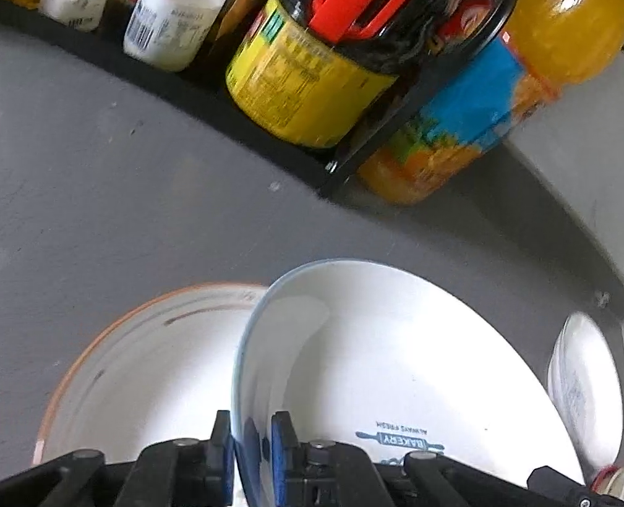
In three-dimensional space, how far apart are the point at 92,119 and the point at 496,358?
12 inches
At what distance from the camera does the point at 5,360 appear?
7 inches
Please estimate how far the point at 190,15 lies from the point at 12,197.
7 inches
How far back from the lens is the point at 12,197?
9 inches
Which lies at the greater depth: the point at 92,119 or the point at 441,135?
The point at 441,135
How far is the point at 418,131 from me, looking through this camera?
13 inches
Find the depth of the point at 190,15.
11 inches
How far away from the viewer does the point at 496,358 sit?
9 inches
